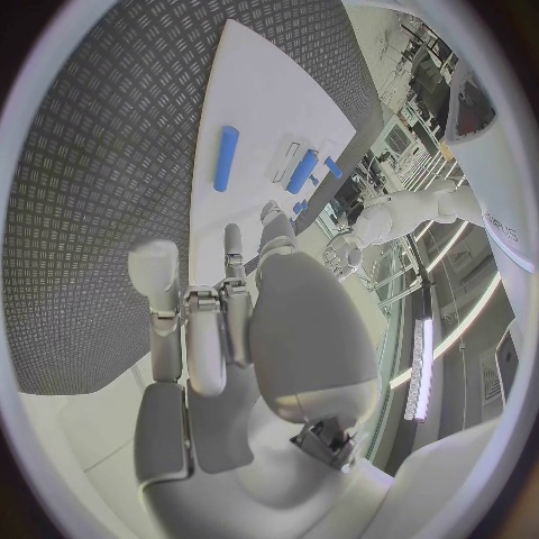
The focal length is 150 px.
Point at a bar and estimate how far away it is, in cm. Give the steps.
Location: (228, 157)
Endpoints: (219, 191), (231, 127)
Span in the image = √((231 − 219)² + (191 − 127)²) = 65 px
Real span ≈ 5.0 cm
Depth = focal length × real span / span in the image = 150 × 5.0 / 65 = 11.5 cm
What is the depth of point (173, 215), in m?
0.137
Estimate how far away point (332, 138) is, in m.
0.232
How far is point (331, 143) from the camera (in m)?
0.242
